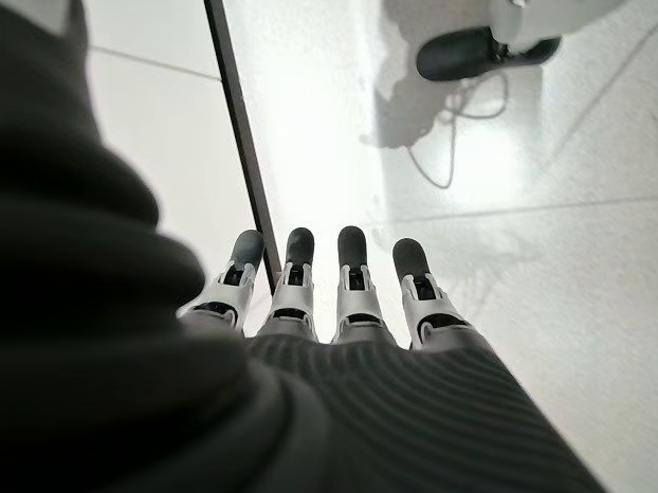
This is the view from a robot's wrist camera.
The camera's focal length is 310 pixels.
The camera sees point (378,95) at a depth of 0.561 meters.
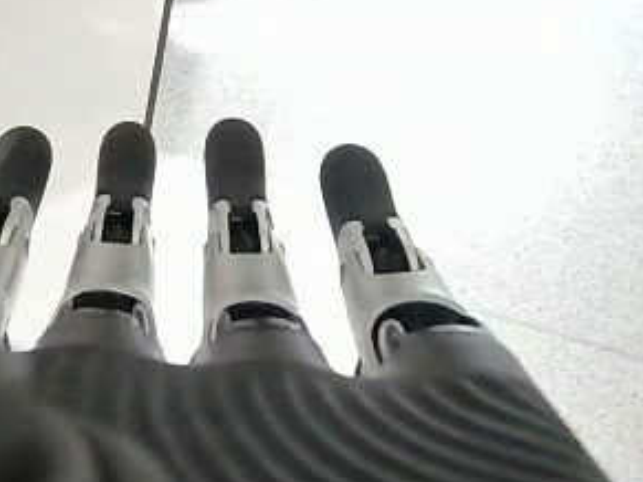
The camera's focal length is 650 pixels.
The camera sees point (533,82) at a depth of 0.560 meters.
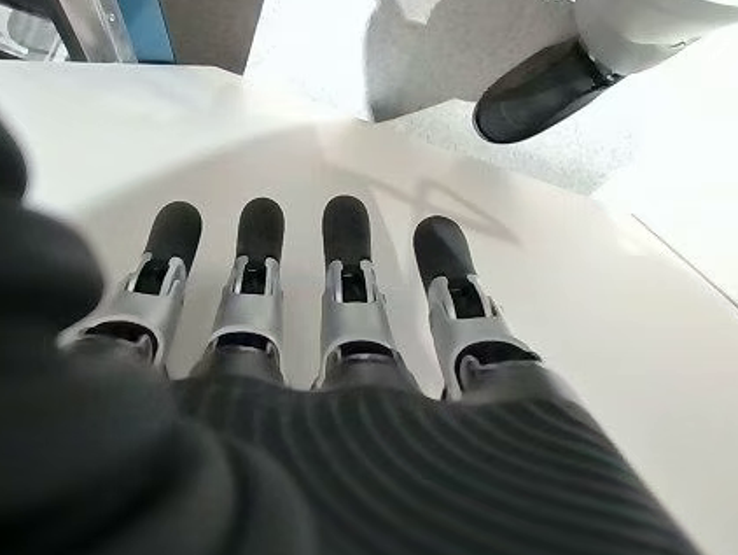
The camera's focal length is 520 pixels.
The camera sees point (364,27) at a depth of 0.546 meters.
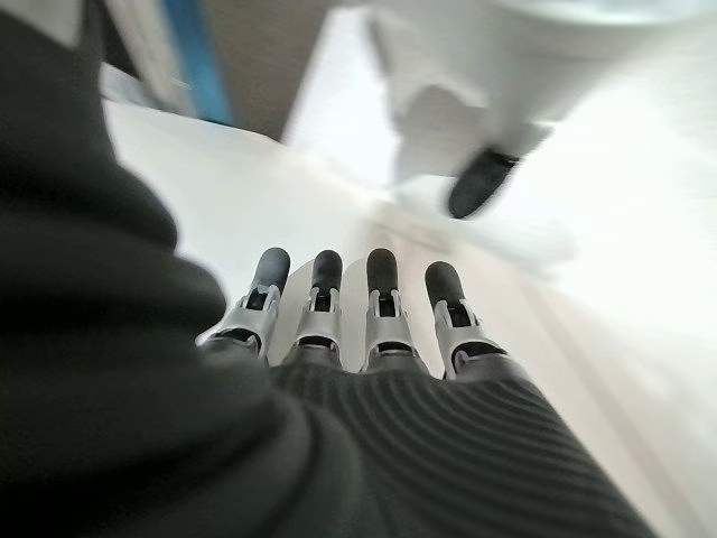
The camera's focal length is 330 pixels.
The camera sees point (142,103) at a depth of 0.356 meters.
